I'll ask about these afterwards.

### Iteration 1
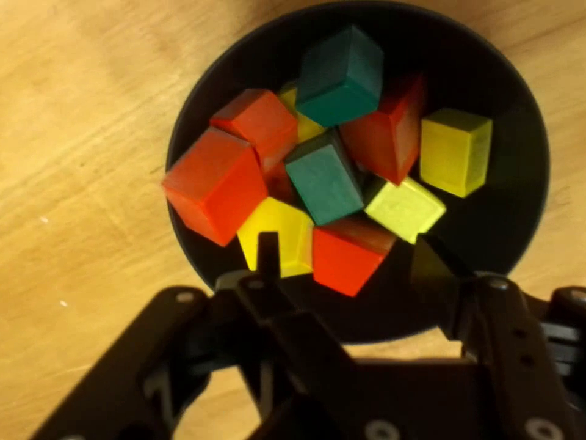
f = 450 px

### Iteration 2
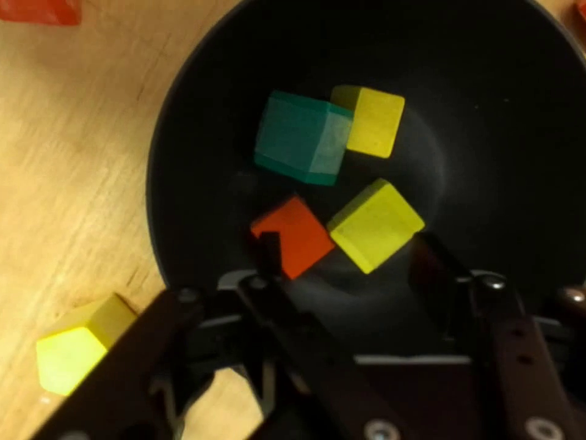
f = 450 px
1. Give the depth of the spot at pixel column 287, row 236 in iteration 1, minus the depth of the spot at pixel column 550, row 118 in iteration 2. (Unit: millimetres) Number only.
65
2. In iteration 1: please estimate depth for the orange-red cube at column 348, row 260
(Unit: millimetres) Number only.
240
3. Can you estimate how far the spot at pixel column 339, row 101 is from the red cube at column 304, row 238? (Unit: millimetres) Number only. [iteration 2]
64
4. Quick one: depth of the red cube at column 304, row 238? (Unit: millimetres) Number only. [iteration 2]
210
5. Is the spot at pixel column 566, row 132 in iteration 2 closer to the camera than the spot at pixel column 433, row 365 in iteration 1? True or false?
false
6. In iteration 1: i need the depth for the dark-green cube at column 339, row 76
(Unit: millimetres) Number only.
189
